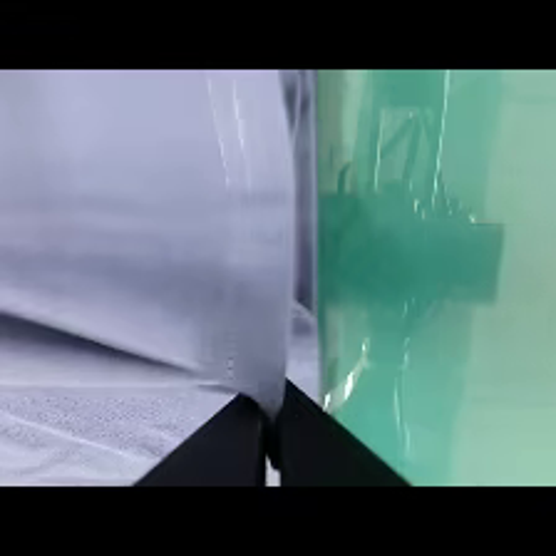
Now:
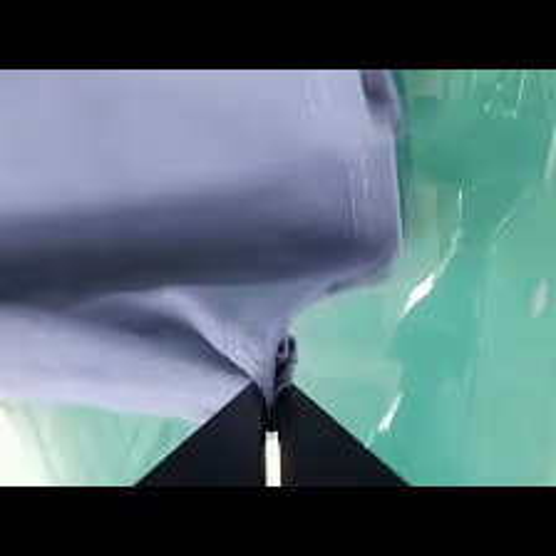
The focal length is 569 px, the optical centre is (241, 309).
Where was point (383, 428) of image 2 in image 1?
out of view
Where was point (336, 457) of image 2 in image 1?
on the gripper
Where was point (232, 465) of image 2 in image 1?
on the gripper
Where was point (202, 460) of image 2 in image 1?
on the gripper
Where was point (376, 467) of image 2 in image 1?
on the gripper
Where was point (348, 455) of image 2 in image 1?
on the gripper
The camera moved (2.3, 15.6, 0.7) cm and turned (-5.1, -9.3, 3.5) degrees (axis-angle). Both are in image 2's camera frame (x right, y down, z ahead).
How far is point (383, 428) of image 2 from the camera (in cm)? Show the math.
In image 1: out of view, so can't triangulate
Depth: about 33.9 cm
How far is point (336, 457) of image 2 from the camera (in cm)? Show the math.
In image 1: it moves with the camera, so can't triangulate
Depth: about 11.5 cm
